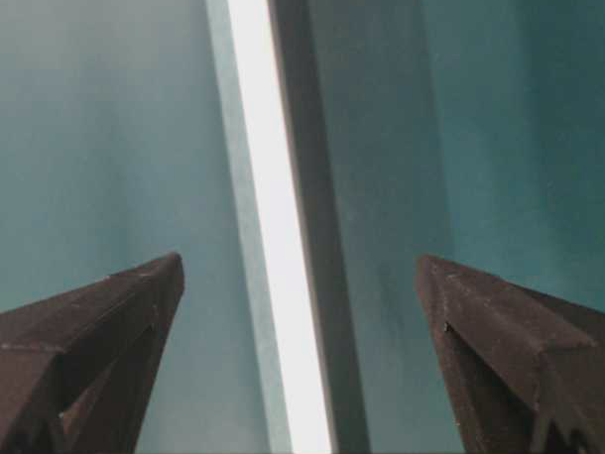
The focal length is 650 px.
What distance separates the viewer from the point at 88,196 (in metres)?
0.304

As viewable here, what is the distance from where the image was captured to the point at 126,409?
12.2 centimetres

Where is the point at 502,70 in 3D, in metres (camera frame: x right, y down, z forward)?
(0.086, -0.067, 0.280)

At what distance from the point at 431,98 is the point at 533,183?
0.188 feet

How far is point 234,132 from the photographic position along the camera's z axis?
294 millimetres

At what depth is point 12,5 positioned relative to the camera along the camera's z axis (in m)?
0.299

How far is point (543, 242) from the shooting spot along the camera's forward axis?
0.920 ft

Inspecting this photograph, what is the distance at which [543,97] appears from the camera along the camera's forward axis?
0.278 meters

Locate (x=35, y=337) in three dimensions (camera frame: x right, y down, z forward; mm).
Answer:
(-38, 16, 91)

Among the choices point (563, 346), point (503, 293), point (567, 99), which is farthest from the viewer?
point (567, 99)

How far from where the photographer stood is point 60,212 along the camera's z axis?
30.6 cm

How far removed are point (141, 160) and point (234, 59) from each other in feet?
0.208

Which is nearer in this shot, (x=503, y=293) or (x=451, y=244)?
(x=503, y=293)

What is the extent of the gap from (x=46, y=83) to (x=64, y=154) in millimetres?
34

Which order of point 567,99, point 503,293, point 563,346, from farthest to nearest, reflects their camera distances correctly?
point 567,99
point 503,293
point 563,346

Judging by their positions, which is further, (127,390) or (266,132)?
(266,132)

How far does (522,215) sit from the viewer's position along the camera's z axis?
28.1cm

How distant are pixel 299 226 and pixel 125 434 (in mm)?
181

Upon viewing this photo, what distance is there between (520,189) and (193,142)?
0.484ft

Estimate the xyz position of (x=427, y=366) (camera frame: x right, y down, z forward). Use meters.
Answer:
(0.056, 0.063, 0.290)

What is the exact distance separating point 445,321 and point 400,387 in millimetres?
167

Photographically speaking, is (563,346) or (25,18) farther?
(25,18)

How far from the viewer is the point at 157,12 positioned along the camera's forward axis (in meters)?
0.293
